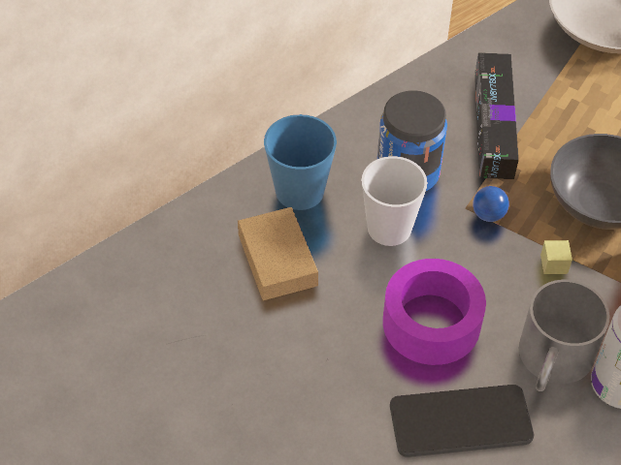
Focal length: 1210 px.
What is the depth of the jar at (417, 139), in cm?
141.5
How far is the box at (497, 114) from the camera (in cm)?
149.7
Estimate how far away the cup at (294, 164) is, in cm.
144.4
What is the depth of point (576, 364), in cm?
128.9
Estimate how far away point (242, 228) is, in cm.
140.8
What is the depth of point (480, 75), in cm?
154.7
